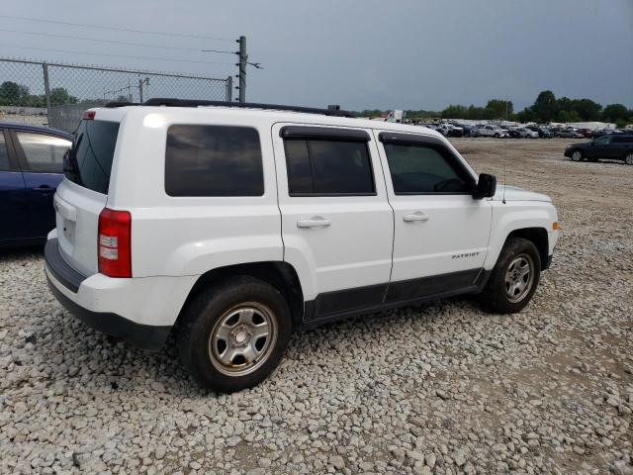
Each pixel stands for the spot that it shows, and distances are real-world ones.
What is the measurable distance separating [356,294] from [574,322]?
8.22 feet

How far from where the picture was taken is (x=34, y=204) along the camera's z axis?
207 inches

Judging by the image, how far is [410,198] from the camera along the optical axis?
3742mm

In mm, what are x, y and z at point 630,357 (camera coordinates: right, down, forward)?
(2630, 1006, 4039)

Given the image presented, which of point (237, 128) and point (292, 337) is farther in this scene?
point (292, 337)

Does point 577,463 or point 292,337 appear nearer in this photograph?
point 577,463

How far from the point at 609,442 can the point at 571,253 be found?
4820 millimetres

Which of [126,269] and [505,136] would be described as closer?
[126,269]

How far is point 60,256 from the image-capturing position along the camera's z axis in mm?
3287

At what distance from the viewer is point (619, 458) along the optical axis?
2.80 metres

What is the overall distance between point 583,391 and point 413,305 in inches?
59.1

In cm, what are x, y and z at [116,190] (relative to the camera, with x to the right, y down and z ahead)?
(-110, -26, 266)

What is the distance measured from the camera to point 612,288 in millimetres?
5742

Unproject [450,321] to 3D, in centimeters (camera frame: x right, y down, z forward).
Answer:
(127, 79, 455)

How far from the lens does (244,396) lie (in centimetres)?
319

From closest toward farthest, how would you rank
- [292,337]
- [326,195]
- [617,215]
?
[326,195] < [292,337] < [617,215]

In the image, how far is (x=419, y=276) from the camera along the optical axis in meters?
3.91

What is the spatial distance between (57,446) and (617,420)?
3.42m

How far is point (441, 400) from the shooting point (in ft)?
10.7

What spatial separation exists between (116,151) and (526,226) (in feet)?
12.0

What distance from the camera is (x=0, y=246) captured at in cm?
524

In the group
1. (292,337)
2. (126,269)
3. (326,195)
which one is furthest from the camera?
(292,337)

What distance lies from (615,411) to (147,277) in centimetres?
316
